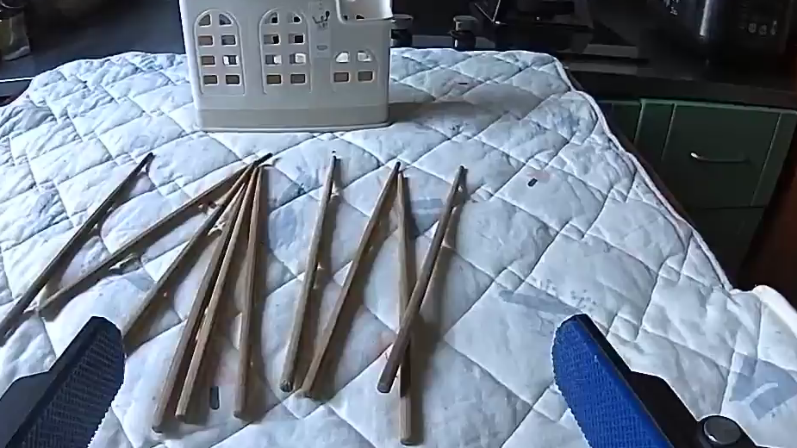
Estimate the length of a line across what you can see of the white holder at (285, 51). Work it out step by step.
Physical span ≈ 19.3 cm
Opposite edges: (186, 55), (389, 48)
Span in the image = √((389 - 186)² + (55 - 48)²) = 203 px
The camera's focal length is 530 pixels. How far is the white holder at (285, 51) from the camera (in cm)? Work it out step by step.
Distance = focal length · physical span / span in the image = 530 · 19.3 / 203 = 50.4 cm
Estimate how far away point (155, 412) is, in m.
0.24
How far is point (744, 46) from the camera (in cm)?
74.9
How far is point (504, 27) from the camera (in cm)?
91.8
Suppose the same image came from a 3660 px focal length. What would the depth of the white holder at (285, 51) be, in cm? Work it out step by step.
Distance = focal length · physical span / span in the image = 3660 · 19.3 / 203 = 348.0 cm
